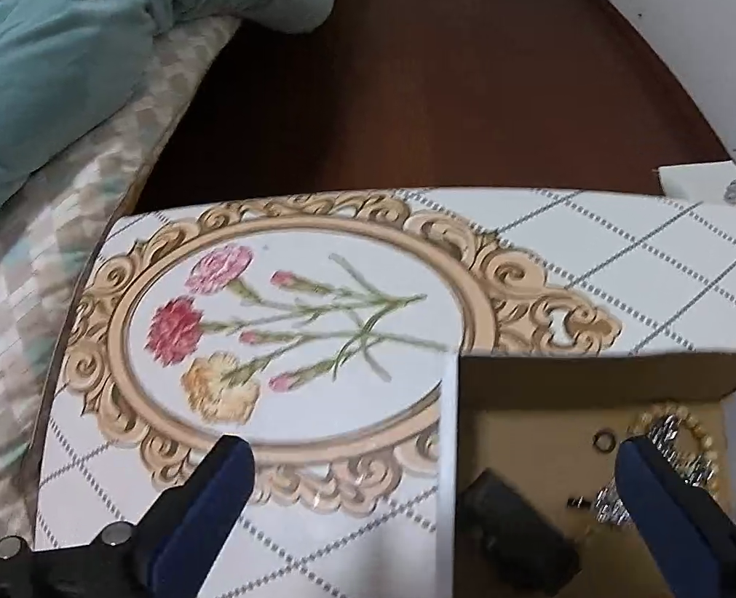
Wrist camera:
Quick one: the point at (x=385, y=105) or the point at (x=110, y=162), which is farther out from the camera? The point at (x=385, y=105) is the farther one.
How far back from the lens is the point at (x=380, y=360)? Depth: 252 millimetres.
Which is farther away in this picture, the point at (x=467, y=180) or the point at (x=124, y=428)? The point at (x=467, y=180) is more distant.
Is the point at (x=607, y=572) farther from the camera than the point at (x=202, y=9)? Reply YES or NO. NO
